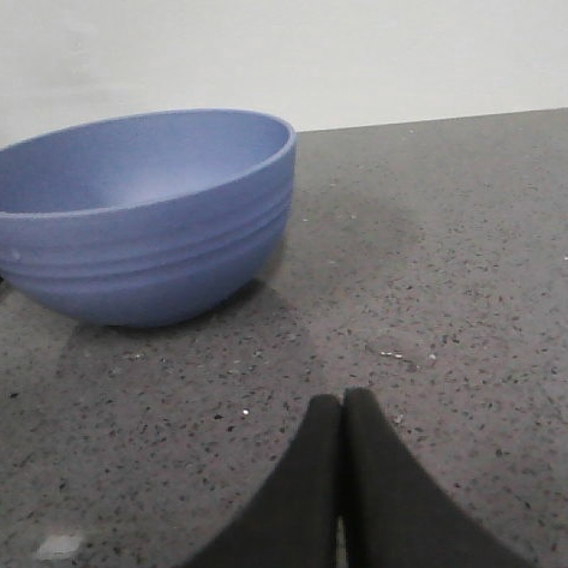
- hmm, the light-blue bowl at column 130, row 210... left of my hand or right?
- Left.
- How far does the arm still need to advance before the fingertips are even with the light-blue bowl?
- About 100 millimeters.
